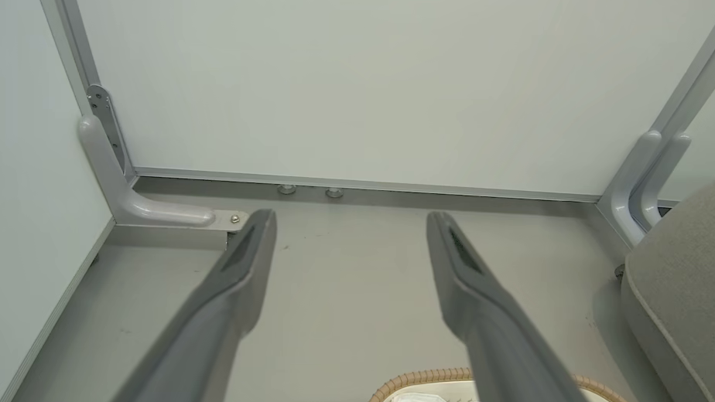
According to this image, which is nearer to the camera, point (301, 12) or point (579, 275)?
point (301, 12)

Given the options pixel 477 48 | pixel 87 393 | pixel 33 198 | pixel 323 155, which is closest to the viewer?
pixel 33 198

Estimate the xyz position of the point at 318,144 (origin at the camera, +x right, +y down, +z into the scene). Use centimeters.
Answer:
(-6.7, -10.2, 66.5)

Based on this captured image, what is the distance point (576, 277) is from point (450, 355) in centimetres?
31.8

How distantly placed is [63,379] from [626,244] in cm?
94.5

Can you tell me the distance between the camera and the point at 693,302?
46.4 centimetres

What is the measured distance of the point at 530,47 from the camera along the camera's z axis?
580 mm

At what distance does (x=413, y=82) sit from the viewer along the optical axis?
602 millimetres

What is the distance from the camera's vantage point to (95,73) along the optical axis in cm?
55.2

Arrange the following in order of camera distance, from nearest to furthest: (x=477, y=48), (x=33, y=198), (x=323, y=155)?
(x=33, y=198)
(x=477, y=48)
(x=323, y=155)

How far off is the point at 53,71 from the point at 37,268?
0.751 ft

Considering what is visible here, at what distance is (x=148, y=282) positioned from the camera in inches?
23.19

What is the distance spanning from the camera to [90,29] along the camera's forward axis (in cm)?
51.2

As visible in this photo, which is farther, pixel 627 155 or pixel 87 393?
pixel 627 155

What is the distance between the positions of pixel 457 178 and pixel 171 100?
1.727 ft

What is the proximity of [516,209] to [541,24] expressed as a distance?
0.41 meters

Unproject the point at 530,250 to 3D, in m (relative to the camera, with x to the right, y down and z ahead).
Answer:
(0.339, 0.097, 0.749)

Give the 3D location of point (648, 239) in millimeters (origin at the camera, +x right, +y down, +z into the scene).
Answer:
(425, 56, 557)

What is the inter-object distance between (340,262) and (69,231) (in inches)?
16.00

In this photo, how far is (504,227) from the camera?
79.4cm

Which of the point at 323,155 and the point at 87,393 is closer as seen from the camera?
the point at 87,393

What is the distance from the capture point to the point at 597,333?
0.62 m

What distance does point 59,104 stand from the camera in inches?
16.72
